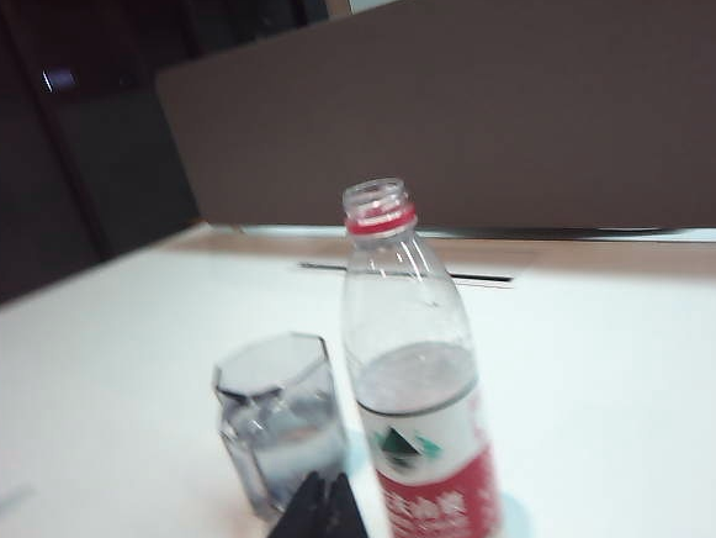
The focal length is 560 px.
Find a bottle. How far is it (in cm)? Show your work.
Pixel: (407, 339)
Edges: (351, 380), (474, 358)
Span in the image = sqrt((474 - 351)^2 + (380 - 358)^2) = 125 px
Actual span ≈ 5.8 cm
Distance = focal length * actual span / span in the image = 560 * 5.8 / 125 = 26.0 cm
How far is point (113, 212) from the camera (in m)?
2.895
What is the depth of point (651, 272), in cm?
61.2
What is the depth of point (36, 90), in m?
2.573
